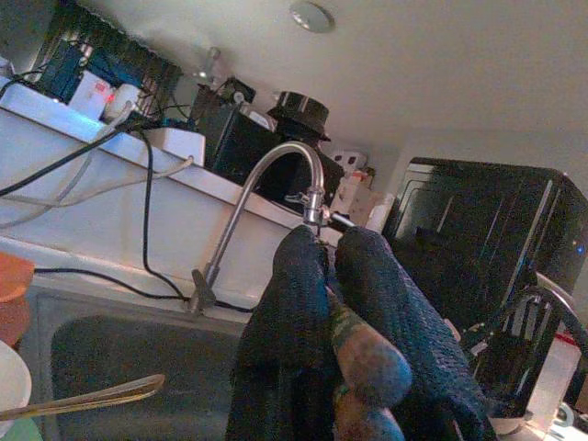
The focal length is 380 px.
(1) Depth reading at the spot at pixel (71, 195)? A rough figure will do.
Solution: Judging by eye, the spot at pixel (71, 195) is 0.52 m from the camera.
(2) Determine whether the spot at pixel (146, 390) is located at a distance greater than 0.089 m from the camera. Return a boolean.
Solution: true
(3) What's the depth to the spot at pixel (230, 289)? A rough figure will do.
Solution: The z-distance from the camera to the spot at pixel (230, 289) is 0.75 m.
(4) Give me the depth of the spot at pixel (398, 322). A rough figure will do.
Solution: The camera sees the spot at pixel (398, 322) at a depth of 0.06 m.
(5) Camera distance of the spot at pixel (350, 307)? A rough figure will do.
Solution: The depth of the spot at pixel (350, 307) is 0.07 m.
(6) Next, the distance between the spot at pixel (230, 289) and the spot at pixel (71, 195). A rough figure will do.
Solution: The straight-line distance between the spot at pixel (230, 289) and the spot at pixel (71, 195) is 0.34 m.
